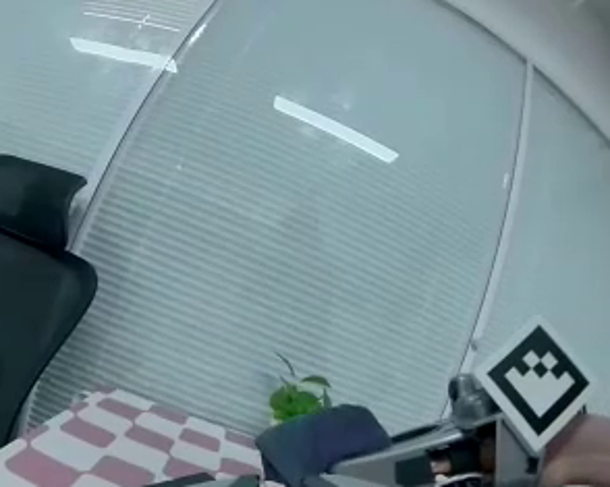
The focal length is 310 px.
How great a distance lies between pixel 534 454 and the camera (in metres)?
0.136

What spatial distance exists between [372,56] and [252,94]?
0.416m

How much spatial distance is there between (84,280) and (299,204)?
0.534 m

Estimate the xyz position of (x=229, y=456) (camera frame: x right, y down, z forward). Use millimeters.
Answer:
(-143, 400, 489)

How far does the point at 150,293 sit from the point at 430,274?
74.0 centimetres

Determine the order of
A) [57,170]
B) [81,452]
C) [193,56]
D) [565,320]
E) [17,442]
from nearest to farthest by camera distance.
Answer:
[17,442], [81,452], [57,170], [193,56], [565,320]

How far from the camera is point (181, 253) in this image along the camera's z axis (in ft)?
2.410

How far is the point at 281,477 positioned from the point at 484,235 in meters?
0.953

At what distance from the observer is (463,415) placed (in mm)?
182

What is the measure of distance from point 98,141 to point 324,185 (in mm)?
601

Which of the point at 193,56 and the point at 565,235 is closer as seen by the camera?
the point at 193,56

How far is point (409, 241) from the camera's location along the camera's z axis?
86.1 cm

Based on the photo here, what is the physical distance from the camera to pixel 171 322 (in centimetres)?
69.2

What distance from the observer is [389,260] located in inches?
32.91

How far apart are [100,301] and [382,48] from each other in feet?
3.704

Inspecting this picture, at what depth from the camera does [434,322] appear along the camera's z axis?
82.5 cm

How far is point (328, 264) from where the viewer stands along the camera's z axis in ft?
2.627

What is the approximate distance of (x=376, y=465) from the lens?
172 mm

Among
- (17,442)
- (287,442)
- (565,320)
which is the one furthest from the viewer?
(565,320)

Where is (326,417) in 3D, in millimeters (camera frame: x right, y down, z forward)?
(19, 133, 215)

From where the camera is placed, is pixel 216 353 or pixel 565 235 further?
pixel 565 235

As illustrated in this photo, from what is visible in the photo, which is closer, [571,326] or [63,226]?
[63,226]

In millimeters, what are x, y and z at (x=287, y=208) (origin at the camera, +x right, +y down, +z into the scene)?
(-44, -90, 812)
